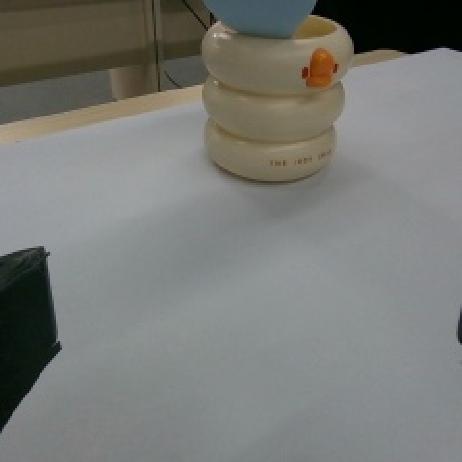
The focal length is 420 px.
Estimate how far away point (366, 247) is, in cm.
25.5
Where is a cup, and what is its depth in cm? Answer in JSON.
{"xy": [278, 95], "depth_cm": 26.5}
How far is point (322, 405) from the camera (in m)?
0.172
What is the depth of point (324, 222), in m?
0.274
